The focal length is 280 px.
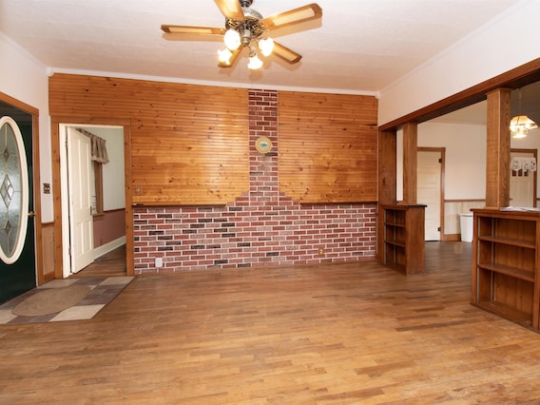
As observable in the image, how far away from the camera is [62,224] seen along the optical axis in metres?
3.94

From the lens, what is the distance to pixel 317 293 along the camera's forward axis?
10.5 feet

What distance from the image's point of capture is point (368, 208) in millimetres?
4682

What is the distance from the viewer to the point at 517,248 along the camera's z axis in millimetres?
2627

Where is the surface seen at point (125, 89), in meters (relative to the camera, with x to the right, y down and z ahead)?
(-2.03, -1.59, 3.93)

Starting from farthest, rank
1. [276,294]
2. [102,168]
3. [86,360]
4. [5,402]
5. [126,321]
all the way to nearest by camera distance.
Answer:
[102,168]
[276,294]
[126,321]
[86,360]
[5,402]

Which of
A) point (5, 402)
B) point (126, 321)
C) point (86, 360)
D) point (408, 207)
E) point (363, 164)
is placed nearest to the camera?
point (5, 402)

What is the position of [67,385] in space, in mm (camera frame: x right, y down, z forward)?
(-1237, 1123, 1711)

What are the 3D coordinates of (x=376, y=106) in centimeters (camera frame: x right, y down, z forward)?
(181, -163, 463)

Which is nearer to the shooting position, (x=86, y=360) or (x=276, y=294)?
(x=86, y=360)

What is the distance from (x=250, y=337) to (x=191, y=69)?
339 cm

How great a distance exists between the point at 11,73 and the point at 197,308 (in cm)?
335

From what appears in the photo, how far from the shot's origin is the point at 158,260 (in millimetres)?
4048

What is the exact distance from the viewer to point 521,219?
2.39m

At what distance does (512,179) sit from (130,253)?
8243 millimetres

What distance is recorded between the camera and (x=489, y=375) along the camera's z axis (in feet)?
5.74

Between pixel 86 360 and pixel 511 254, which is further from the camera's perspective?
pixel 511 254

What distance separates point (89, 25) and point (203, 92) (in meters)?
1.58

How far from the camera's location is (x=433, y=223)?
6.29m

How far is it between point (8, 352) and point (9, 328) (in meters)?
0.49

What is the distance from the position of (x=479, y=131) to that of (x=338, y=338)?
6.73 meters

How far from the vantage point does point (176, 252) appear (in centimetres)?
411

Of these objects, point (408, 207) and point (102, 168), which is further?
point (102, 168)
